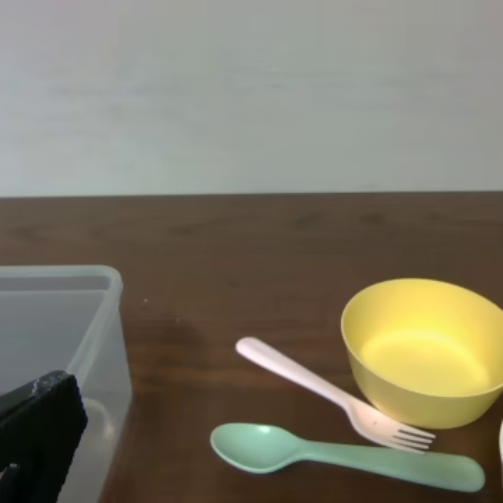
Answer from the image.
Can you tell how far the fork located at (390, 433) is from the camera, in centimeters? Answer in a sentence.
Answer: Looking through the camera, the fork located at (390, 433) is about 28.4 centimeters away.
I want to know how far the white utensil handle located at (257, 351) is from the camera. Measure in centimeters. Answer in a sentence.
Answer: Along the camera's viewing axis, the white utensil handle located at (257, 351) is 35.0 centimeters out.
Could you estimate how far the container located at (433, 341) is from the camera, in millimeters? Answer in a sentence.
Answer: The container located at (433, 341) is at a depth of 359 millimeters.
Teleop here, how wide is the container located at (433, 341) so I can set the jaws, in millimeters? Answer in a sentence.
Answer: The width of the container located at (433, 341) is 117 millimeters.
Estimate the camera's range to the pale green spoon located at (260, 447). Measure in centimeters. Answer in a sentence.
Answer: The z-distance from the camera to the pale green spoon located at (260, 447) is 27.3 centimeters.
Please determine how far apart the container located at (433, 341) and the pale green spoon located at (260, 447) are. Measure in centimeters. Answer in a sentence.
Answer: The distance separating the container located at (433, 341) and the pale green spoon located at (260, 447) is roughly 16.4 centimeters.
